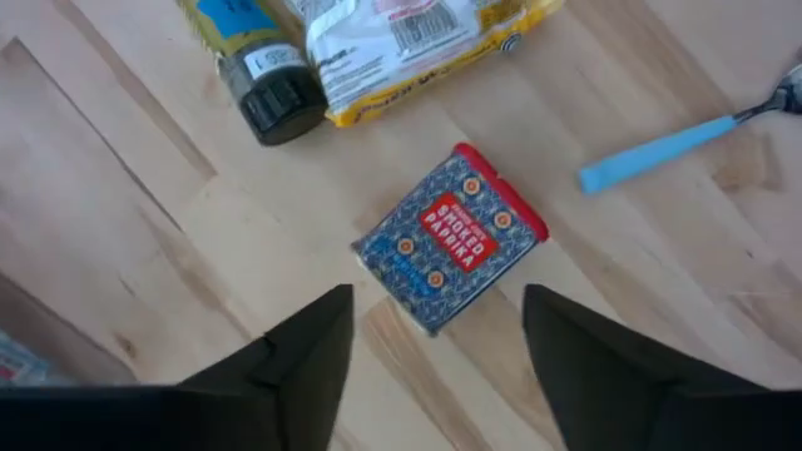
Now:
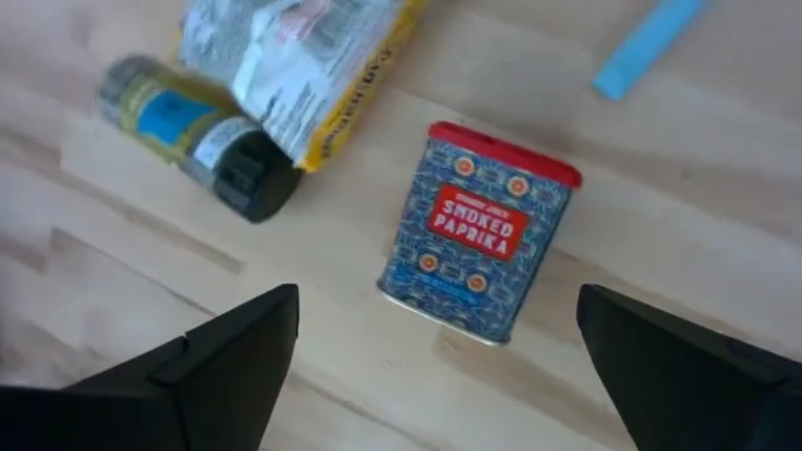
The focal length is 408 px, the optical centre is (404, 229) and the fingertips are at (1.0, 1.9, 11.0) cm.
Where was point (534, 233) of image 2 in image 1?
[497, 260]
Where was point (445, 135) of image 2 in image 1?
[468, 156]
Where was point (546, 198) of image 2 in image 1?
[518, 239]
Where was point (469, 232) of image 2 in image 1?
[448, 238]
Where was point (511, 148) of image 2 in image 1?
[511, 190]
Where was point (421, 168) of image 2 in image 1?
[436, 171]
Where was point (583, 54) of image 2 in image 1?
[578, 150]
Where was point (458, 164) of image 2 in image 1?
[467, 182]
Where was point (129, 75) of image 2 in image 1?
out of view
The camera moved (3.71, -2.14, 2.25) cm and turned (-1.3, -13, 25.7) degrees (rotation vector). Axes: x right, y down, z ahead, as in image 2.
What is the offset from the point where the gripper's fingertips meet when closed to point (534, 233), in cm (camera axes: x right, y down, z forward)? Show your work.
In image 1: (497, 260)
Lens distortion: small
Without the rotation = (497, 260) rotated by (1.3, 13, -25.7) degrees = (601, 185)
Shift in x = 601 − 534 = 67 px
Pixels from centre = 601 − 404 = 197 px
Depth = (focal length × move right − pixels from centre × move ahead) / shift = (408 × 3.71 − 197 × 2.25) / 67 = (1513.68 − 443.25) / 67 = 1070.43 / 67 = 16.0 cm
Right of the camera = (x − centre x) × depth / focal length = (534 − 404) × 16.0 / 408 = 5.1 cm
Down from the camera = (y − centre y) × depth / focal length = (233 − 229) × 16.0 / 408 = 0.2 cm
From the fingertips = (right, down, depth) − fingertips = (5.1, 0.2, 16.0) − (1.0, 1.9, 11.0) = (4.1, -1.7, 5.0) cm
Would the fingertips close on that exact spot? no
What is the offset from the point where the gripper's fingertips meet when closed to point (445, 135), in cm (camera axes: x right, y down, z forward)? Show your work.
In image 1: (468, 156)
Lens distortion: small
Without the rotation = (468, 156) rotated by (1.3, 13, -25.7) degrees = (522, 99)
Shift in x = 522 − 445 = 77 px
Pixels from centre = 522 − 404 = 118 px
Depth = (focal length × move right − pixels from centre × move ahead) / shift = (408 × 3.71 − 118 × 2.25) / 77 = (1513.68 − 265.5) / 77 = 1248.18 / 77 = 16.2 cm
Right of the camera = (x − centre x) × depth / focal length = (445 − 404) × 16.2 / 408 = 1.6 cm
Down from the camera = (y − centre y) × depth / focal length = (135 − 229) × 16.2 / 408 = -3.7 cm
From the fingertips = (right, down, depth) − fingertips = (1.6, -3.7, 16.2) − (1.0, 1.9, 11.0) = (0.6, -5.6, 5.2) cm
Would the fingertips close on that exact spot? no
